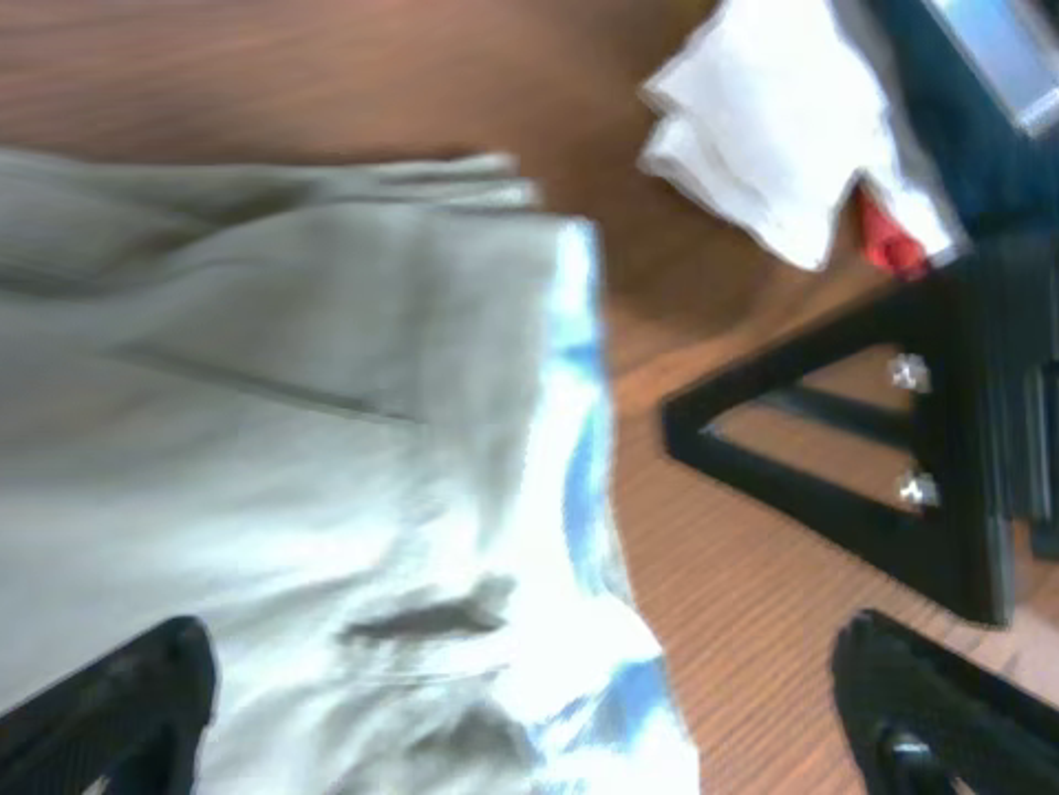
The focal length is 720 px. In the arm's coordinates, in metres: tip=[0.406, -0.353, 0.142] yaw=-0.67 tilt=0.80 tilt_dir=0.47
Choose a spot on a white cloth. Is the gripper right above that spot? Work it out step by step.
White cloth: at (784, 122)
Where the gripper would land: (339, 611)
Offset right in the picture ≈ 0.183 m
Offset up in the picture ≈ 0.217 m
Picture right, in the arm's axes = (cos(yaw), sin(yaw)) = (cos(-0.67), sin(-0.67)) = (0.784, -0.621)
Picture up, in the arm's axes = (-sin(yaw), cos(yaw)) = (0.621, 0.784)
Move = offset right * picture right + offset up * picture up = 0.183 * (0.784, -0.621) + 0.217 * (0.621, 0.784) = (0.278, 0.056) m
Goal = tip + move = (0.406, -0.353) + (0.278, 0.056) = (0.684, -0.297) m
Length of the move = sqrt(0.278^2 + 0.056^2) = 0.284 m
Lined up (within 0.02 m)? 0.284 >= 0.02, so no
